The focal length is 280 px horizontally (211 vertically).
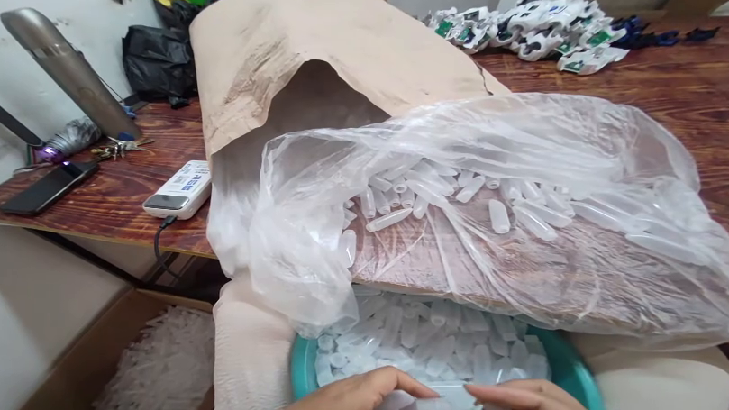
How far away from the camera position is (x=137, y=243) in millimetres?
337

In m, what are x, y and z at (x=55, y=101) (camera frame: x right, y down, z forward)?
(-0.611, -0.273, 0.530)

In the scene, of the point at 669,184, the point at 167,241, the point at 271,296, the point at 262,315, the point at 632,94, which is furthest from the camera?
the point at 632,94

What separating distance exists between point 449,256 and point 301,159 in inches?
8.61

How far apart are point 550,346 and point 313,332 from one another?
0.27 meters

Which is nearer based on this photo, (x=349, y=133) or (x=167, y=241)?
(x=349, y=133)

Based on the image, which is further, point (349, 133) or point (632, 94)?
point (632, 94)

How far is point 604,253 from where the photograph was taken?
347 mm

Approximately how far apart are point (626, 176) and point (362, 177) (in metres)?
0.35

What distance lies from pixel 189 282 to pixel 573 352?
1090 mm

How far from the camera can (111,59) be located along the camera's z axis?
676 millimetres

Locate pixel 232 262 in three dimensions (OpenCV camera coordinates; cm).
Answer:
(-15.1, 8.6, 29.7)

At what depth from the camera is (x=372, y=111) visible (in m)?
0.42

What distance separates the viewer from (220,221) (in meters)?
0.30

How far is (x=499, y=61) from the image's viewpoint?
2.816 feet

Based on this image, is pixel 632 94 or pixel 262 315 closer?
pixel 262 315

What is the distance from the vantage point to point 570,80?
742 mm

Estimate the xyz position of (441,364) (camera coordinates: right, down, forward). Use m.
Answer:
(0.094, 0.255, 0.323)

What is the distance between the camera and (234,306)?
0.29 meters

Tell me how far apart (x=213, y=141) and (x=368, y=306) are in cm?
32.0

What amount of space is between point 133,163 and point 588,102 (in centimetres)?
67.2

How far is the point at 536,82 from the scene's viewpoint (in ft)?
2.43

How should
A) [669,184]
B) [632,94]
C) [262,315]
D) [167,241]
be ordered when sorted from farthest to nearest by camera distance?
[632,94]
[669,184]
[167,241]
[262,315]
